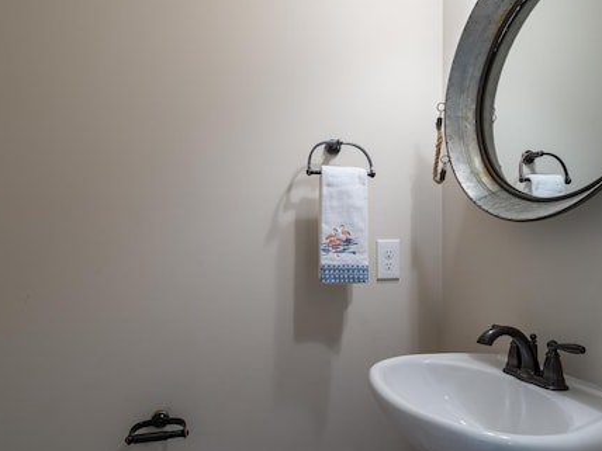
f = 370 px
How long is the toilet paper holder at pixel [156, 423] physically? (Unit: cm) Digits only.
17
To pick up the hanging decorative towel at pixel [343, 225], how wide is it across? (Unit: cm) Digits only.
14
Which is larger when measured along its greatest length, the hanging decorative towel at pixel [343, 225] or the wall-mounted hardware at pixel [334, 151]?
hanging decorative towel
